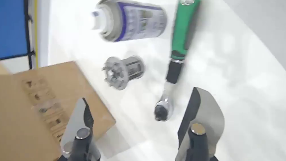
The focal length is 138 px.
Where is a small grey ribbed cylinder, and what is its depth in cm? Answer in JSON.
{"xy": [123, 76], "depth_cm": 22.6}
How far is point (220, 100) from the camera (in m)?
0.200
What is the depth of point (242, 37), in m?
0.157
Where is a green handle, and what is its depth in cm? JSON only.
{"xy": [183, 21], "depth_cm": 17.0}
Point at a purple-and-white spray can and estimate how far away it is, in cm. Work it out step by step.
Location: (133, 21)
Edges: (129, 0), (129, 40)
Apparent size = 40 − 0 = 40 px
Real size ≈ 4.4 cm
Depth = focal length × real size / apparent size = 138 × 4.4 / 40 = 15.2 cm
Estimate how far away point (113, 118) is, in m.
0.394
